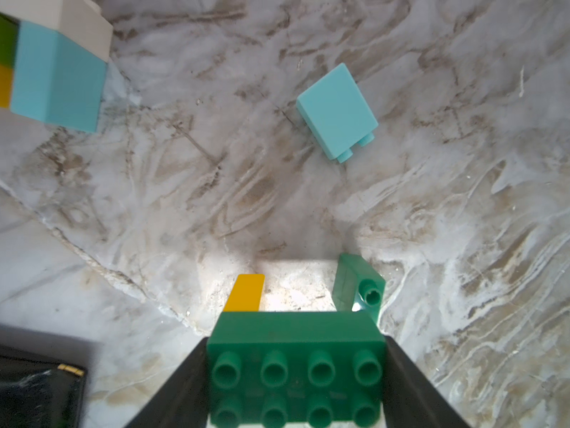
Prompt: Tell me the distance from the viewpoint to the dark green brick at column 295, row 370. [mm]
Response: Close to 78 mm.

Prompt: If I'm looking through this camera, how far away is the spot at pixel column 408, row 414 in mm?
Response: That's 68 mm.

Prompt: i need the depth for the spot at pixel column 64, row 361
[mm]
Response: About 167 mm.

